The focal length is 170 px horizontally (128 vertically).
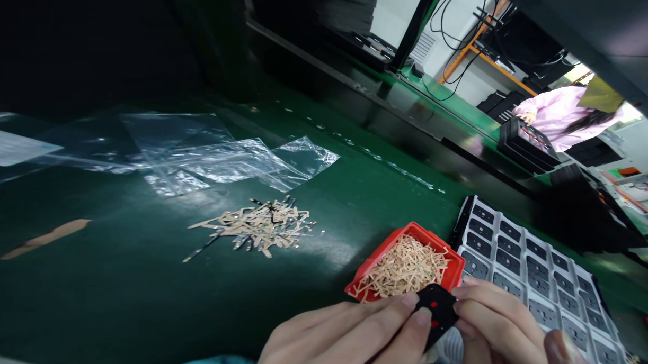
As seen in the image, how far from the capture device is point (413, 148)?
0.877 metres

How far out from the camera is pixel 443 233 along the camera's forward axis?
0.283 m

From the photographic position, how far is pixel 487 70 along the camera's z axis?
1343 mm

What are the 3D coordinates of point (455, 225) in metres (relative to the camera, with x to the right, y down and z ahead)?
(0.267, 0.132, 0.289)

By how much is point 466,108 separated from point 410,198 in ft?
3.115

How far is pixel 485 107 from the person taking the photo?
5.600 feet

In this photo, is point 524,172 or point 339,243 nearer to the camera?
point 339,243

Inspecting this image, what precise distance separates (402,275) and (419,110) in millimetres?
885

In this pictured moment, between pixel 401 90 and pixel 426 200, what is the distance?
75.7 centimetres

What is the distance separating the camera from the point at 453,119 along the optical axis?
64.1 centimetres

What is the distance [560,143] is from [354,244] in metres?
1.345

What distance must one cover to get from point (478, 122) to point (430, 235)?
944 mm

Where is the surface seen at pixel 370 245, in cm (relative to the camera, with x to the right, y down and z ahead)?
(7.1, 14.0, 27.7)

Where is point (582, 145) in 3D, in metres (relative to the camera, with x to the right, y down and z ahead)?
(3.325, -0.672, 0.985)

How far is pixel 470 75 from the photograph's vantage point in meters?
1.559

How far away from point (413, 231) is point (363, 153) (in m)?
0.251

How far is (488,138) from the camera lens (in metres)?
0.585

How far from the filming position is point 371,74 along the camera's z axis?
721 mm

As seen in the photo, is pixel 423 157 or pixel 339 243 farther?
pixel 423 157

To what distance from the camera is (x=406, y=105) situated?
0.730 m
